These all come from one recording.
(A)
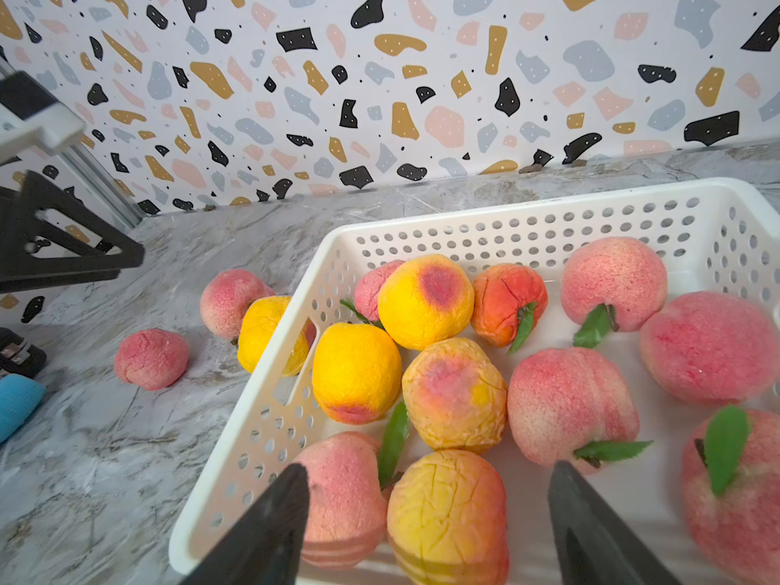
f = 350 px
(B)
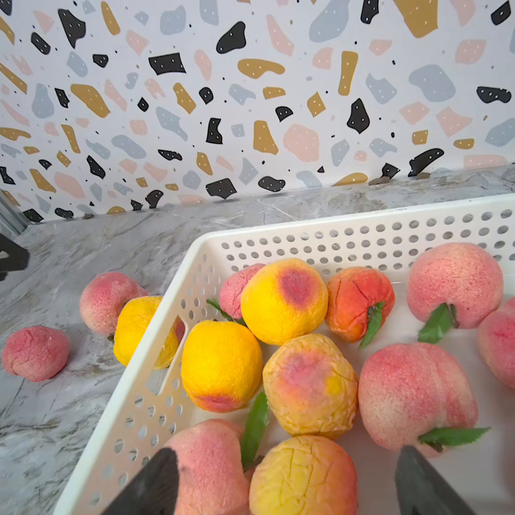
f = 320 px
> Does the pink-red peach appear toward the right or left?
Right
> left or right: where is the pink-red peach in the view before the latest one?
Right
